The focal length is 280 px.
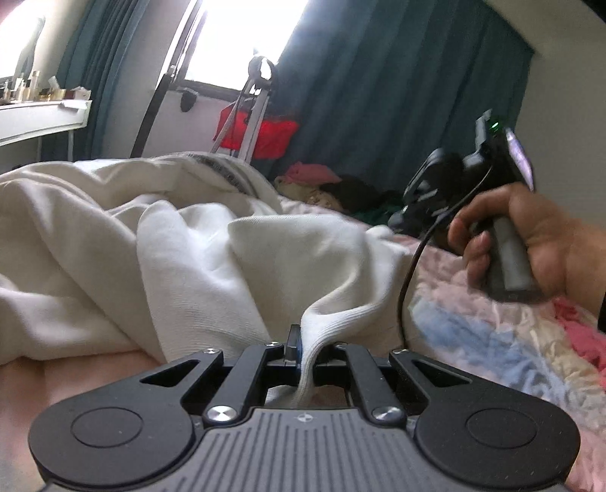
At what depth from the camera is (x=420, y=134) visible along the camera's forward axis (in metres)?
1.674

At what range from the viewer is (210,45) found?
134.5 centimetres

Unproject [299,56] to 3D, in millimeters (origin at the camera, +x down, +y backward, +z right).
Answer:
(-1164, -1319, -44)

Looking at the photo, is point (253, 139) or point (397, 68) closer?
point (253, 139)

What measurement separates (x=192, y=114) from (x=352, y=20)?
114.0 cm

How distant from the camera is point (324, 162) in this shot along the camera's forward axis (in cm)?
165.0

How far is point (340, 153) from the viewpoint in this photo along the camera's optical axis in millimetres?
1643

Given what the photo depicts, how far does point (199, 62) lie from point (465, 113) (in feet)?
6.144

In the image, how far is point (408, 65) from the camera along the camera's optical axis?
1428mm

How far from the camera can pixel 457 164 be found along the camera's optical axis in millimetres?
231

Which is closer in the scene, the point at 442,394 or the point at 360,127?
the point at 442,394

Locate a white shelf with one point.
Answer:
(41, 117)

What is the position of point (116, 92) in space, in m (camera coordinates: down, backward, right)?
(-1.084, -1.279, -1.228)

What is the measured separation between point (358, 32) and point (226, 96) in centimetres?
90.1

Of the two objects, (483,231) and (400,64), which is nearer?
(483,231)

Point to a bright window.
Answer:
(242, 38)

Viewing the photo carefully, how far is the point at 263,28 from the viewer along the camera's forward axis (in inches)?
52.35

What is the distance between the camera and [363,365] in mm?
85

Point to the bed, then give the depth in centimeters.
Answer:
[492,340], 38.1 centimeters

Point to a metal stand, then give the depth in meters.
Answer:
(253, 110), 0.997 meters

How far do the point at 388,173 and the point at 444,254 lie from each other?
4.092ft
